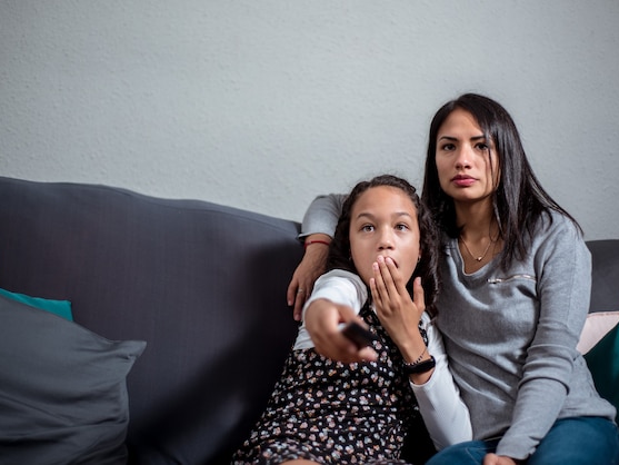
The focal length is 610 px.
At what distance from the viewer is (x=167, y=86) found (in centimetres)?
174

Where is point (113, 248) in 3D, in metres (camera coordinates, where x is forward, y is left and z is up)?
(1.36, 0.43, -0.04)

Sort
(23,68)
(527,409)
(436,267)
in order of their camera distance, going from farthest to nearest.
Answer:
(23,68) > (436,267) > (527,409)

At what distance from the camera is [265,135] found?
179 centimetres

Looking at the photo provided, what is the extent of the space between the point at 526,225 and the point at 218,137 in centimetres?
91

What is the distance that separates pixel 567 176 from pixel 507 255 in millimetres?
846

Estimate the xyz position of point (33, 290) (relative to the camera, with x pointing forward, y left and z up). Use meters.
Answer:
(1.30, 0.58, -0.12)

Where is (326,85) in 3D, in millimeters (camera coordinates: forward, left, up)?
(1820, -50, 439)

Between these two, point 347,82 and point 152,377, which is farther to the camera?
point 347,82

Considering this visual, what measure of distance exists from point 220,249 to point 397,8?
96cm

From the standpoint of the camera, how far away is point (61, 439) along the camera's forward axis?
3.48ft

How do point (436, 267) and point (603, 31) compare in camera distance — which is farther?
point (603, 31)

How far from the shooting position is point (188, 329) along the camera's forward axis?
1336mm

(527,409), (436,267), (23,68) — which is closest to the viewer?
(527,409)

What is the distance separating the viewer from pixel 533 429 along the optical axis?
1063 millimetres

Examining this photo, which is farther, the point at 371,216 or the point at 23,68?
the point at 23,68

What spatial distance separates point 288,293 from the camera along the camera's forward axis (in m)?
1.34

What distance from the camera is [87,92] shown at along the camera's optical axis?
1.71 metres

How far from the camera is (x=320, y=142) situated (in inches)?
72.1

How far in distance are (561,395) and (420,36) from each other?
1174 mm

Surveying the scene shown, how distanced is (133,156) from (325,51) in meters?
0.63

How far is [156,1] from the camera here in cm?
172

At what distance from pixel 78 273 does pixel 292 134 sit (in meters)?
0.76
